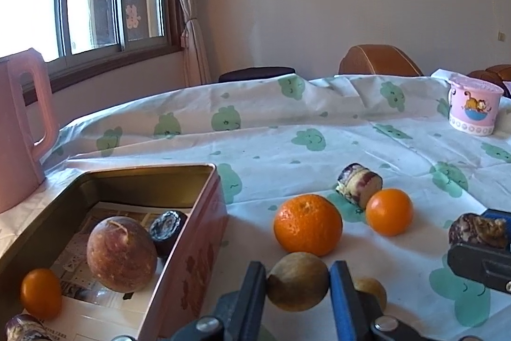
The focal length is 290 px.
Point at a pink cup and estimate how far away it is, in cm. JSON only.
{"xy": [474, 99], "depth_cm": 37.8}
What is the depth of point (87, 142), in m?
0.356
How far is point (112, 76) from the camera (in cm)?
128.0
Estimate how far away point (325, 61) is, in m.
2.328
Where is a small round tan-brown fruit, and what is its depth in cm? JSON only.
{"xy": [299, 279], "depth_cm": 11.5}
